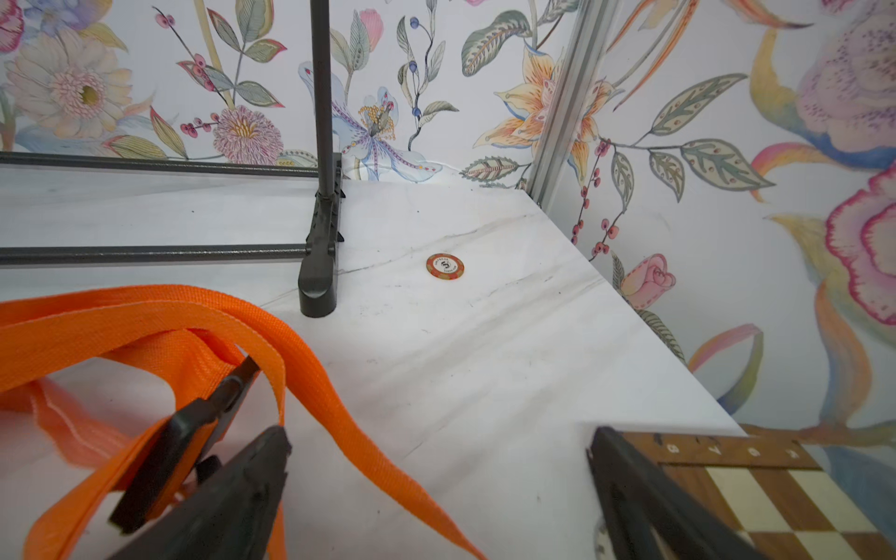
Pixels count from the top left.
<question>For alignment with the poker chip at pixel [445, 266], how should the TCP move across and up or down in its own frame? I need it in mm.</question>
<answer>In gripper coordinates, pointing the fingers straight at the poker chip at pixel [445, 266] calls for a shift of 5 millimeters to the right and 55 millimeters down.</answer>
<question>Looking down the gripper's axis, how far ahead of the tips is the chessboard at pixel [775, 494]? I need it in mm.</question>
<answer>30 millimeters.</answer>
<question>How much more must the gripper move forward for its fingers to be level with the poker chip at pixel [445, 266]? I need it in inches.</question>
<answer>Something like 9.0 inches.</answer>
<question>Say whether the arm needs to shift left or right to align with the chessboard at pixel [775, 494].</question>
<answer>Right for the chessboard at pixel [775, 494].</answer>
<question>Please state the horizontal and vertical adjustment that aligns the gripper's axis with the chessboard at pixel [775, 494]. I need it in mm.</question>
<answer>The gripper should go 165 millimeters to the right and 74 millimeters down.</answer>
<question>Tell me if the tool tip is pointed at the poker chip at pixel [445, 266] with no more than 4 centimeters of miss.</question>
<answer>no</answer>
